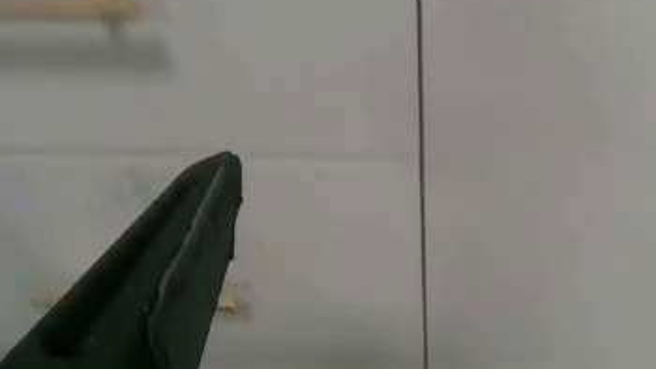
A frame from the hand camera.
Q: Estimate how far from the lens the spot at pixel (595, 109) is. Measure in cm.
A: 35.9cm from the camera.
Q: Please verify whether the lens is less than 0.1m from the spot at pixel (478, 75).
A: No
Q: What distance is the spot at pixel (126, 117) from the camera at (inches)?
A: Depth: 15.9in.
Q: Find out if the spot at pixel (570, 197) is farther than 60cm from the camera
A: No
